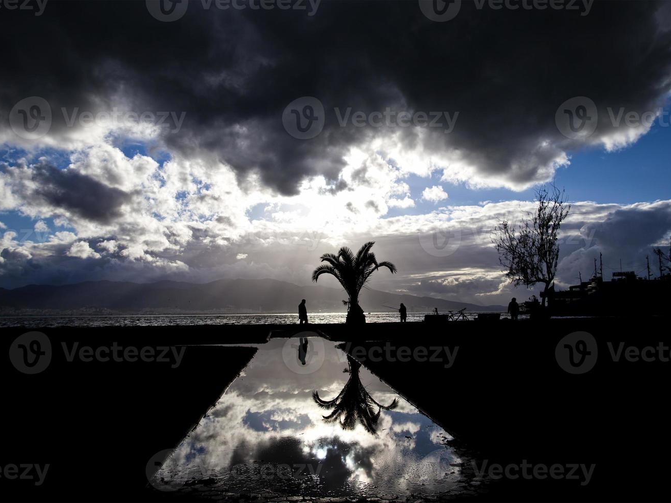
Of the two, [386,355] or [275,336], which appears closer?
[386,355]

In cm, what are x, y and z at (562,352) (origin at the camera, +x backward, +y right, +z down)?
(-1374, 824, 369)

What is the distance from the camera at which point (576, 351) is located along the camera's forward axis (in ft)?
45.3

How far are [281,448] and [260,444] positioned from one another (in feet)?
1.37

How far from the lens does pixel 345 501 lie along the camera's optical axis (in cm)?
395

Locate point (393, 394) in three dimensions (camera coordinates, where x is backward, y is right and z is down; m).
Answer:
(-9.67, 1.45, 3.58)

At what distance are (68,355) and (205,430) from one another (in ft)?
48.0

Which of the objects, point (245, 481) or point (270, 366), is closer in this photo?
point (245, 481)

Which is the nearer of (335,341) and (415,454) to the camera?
(415,454)

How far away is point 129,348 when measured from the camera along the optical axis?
20.8 metres

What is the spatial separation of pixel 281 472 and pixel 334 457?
2.94 ft

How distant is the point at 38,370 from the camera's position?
14370 mm

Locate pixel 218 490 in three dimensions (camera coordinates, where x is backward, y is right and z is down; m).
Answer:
(-4.28, -1.24, 2.57)

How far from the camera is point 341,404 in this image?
28.5 ft

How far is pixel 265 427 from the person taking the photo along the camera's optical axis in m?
7.02

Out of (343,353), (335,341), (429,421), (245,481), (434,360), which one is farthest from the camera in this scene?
(335,341)

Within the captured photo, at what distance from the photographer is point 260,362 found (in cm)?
1644

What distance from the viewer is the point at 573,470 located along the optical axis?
14.7ft

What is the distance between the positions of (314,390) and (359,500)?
6.63m

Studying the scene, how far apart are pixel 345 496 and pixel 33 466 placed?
13.4 feet

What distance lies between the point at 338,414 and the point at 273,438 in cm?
185

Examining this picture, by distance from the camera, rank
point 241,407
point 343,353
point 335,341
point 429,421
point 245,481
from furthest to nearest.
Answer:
point 335,341
point 343,353
point 241,407
point 429,421
point 245,481

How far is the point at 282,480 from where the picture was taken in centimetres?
453
